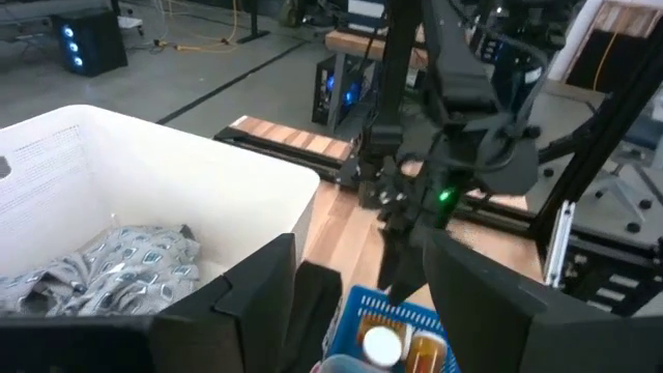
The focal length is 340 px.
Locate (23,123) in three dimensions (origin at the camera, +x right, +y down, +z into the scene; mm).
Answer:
(-380, -81, 407)

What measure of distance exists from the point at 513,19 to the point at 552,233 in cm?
171.4

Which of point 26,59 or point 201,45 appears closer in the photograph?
point 26,59

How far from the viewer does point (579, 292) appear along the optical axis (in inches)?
27.42

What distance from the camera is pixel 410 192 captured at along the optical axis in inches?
14.73

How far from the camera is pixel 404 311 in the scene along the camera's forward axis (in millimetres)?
459

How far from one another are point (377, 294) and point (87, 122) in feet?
1.546

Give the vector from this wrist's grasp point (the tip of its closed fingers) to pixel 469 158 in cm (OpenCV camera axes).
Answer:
(12.2, -5.0, 21.5)

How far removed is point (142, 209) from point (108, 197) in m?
0.065

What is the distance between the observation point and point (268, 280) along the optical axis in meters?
0.073

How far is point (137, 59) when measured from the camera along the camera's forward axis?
3.611m

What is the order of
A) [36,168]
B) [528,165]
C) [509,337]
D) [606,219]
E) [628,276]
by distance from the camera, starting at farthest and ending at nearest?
[606,219] > [628,276] > [36,168] > [528,165] > [509,337]

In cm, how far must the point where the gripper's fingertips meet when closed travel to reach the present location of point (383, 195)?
26.3

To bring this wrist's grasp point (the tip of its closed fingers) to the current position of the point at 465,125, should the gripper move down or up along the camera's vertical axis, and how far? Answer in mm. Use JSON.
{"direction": "up", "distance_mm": 85}

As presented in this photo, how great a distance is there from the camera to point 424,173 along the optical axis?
14.75 inches

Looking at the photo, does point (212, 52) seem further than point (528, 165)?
Yes

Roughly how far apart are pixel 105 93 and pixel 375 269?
3.255 m

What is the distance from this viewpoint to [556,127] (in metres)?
3.712

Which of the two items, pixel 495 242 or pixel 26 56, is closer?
pixel 495 242

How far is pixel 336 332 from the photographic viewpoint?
1.361ft

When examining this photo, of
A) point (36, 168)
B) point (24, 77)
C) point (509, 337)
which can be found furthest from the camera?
point (24, 77)

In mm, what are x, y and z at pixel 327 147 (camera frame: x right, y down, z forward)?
(-16, -113, 900)

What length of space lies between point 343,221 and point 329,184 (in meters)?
0.123

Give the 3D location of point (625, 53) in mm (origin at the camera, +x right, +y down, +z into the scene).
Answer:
(4321, -2024, 4919)

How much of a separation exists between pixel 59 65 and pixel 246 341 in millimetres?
4316

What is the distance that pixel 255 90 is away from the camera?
3.307 m

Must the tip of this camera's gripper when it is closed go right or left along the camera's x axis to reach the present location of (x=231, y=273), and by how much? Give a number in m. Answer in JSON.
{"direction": "left", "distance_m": 0.033}
